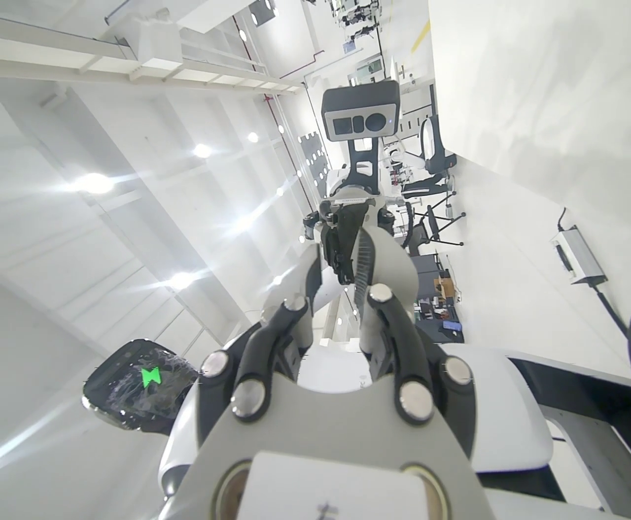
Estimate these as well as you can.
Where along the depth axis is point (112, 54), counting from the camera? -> Relative to the camera, point (112, 54) sits at a depth of 283cm.
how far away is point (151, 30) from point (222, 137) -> The 3D distance between point (222, 137) and point (151, 30) comes to 242cm.
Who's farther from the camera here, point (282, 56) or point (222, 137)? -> In this photo, of point (282, 56) and point (222, 137), the more distant one is point (282, 56).
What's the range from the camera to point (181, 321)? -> The camera sees point (181, 321) at a depth of 361cm.
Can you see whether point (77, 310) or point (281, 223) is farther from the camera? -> Of point (77, 310) and point (281, 223), the more remote from the camera is point (281, 223).
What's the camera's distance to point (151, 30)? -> The distance from the camera to point (151, 30) is 295cm.
